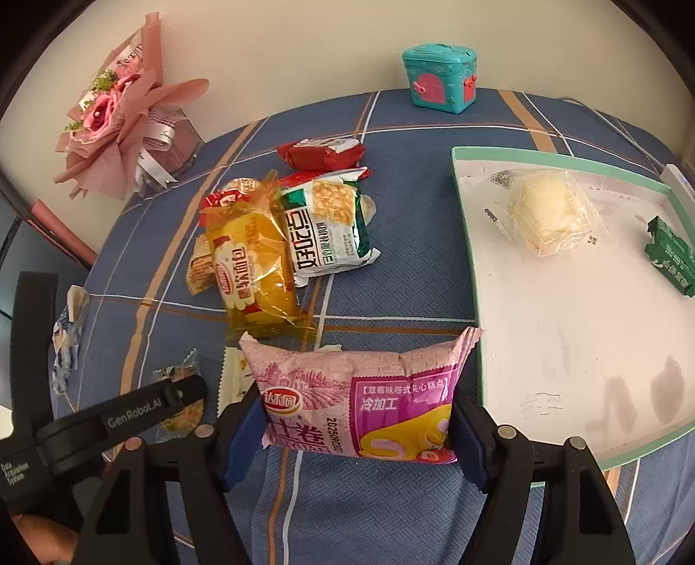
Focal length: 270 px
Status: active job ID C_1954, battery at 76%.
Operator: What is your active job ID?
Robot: My active job ID is C_1954.
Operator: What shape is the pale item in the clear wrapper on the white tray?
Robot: Roughly round
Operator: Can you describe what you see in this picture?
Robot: A gripper holds a pink snack package over a blue striped tablecloth, with other wrapped snacks, a white tray with a green rim, a teal box and a pink bouquet around it.
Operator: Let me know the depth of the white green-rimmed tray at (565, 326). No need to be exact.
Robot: The estimated depth of the white green-rimmed tray at (565, 326) from the camera is 13cm.
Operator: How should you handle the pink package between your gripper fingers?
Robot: Gently, without crushing it
